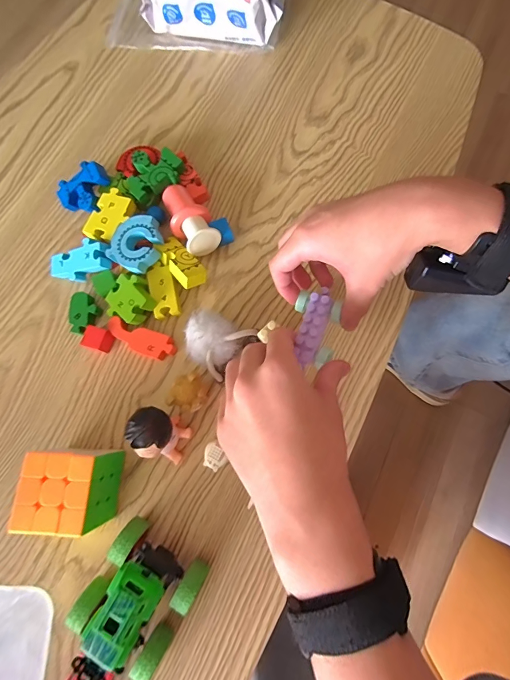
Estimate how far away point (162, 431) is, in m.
0.300
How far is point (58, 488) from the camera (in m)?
0.283
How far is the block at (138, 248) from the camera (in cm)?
37.3
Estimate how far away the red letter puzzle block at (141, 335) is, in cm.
36.8
